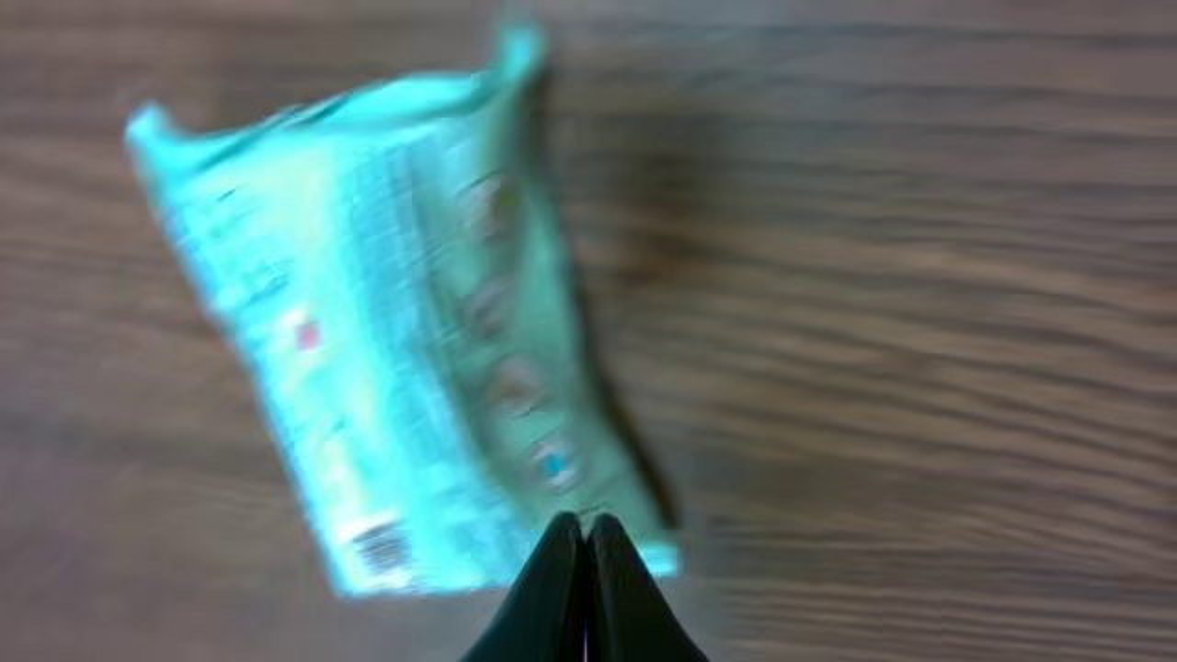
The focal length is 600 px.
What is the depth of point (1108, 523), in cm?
14.4
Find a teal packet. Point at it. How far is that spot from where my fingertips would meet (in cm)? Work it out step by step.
Where the fingertips would meet: pixel (582, 547), depth ≈ 9.5 cm
Teal packet: pixel (357, 214), depth ≈ 9.7 cm
Ahead = object depth − fingertip depth = 9.7 − 9.5 = 0.2 cm
Right of the fingertips ≈ -3.7 cm
Down from the fingertips ≈ -5.4 cm
Straight-line distance = √(ahead² + right² + down²) = √(0.2² + (-3.7)² + (-5.4)²) = 6.5 cm
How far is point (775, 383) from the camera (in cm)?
14.0
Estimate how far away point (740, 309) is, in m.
0.135
